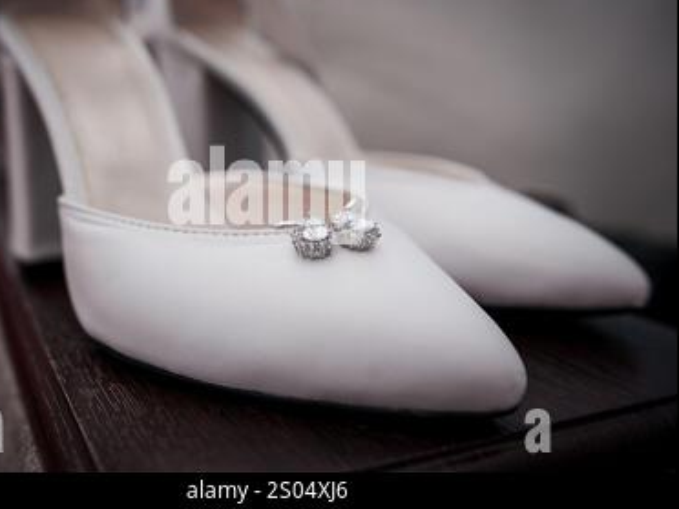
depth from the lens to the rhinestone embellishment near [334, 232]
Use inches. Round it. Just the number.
8
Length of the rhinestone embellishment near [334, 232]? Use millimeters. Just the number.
20
